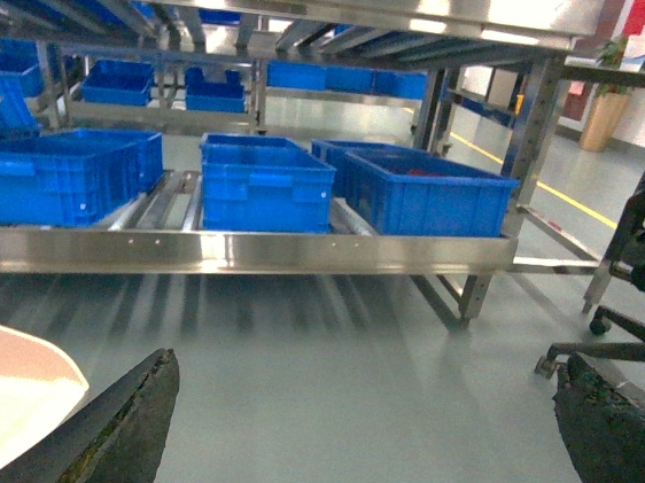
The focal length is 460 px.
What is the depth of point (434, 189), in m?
1.131
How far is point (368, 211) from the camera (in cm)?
129.3
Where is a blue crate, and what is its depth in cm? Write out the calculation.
Location: (460, 201)
Edges: (357, 191), (510, 195)
Size in the image = √((510 − 357)² + (195 − 191)²) = 153 px
Physical size ≈ 41.8 cm
Depth = focal length × physical size ÷ size in the image = 460 × 41.8 ÷ 153 = 125.7 cm
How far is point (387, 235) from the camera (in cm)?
114.6
